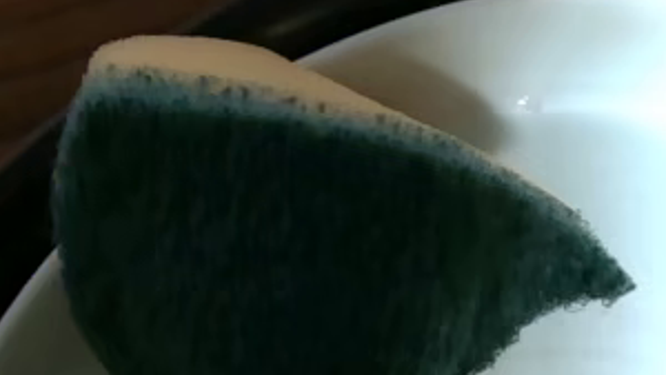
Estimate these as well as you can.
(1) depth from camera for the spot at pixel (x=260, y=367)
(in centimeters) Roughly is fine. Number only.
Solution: 7
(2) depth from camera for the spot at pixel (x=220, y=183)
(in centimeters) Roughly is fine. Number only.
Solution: 7
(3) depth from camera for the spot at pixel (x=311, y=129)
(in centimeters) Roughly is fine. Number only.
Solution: 7
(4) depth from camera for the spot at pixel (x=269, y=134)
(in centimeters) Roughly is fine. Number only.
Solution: 7
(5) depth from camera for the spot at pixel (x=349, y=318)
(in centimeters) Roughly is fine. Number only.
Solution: 7
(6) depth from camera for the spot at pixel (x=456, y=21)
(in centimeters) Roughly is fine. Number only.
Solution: 9
